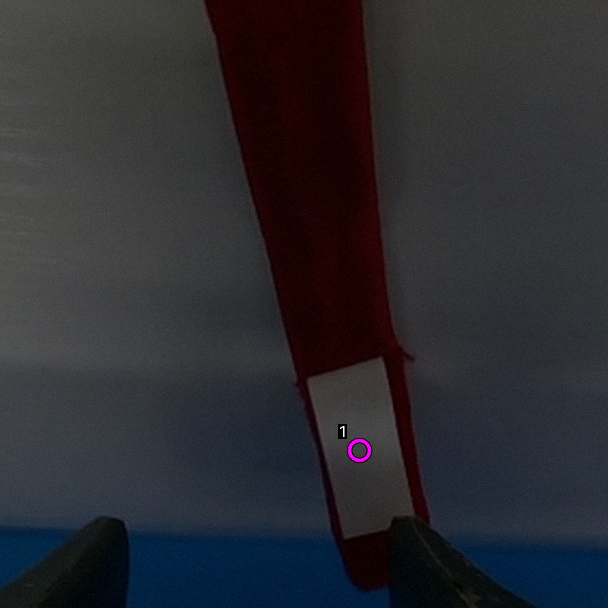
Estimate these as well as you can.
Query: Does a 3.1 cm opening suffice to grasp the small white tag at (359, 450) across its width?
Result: Yes.
